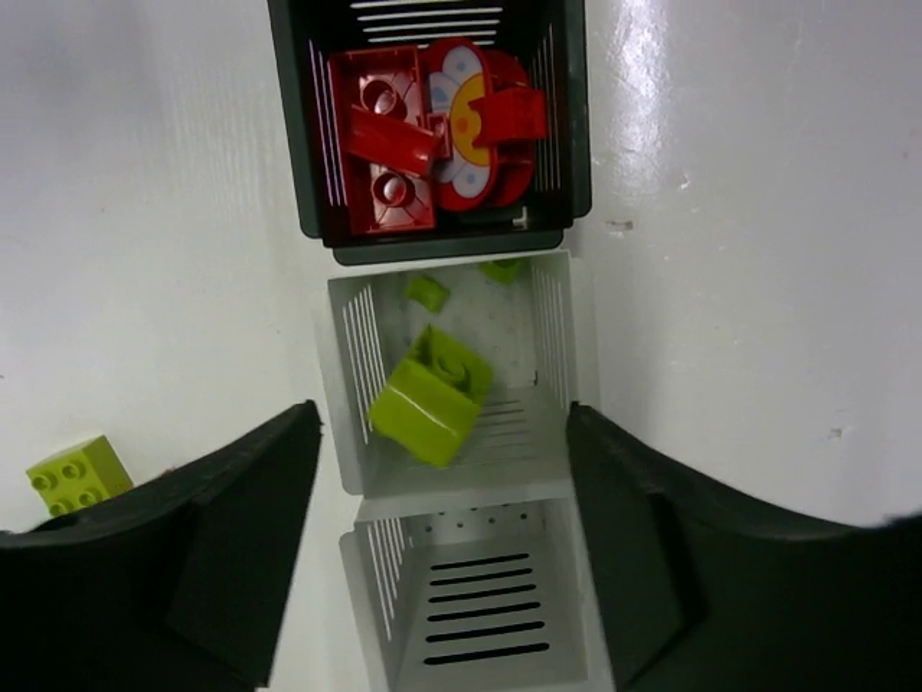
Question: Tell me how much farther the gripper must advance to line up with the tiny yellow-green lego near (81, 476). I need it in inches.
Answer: 1.9 inches

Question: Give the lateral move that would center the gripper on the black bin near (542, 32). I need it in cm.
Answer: right by 3.2 centimeters

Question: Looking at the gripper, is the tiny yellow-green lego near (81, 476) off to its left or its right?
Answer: left

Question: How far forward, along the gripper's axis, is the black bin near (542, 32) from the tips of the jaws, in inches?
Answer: 4.4 inches

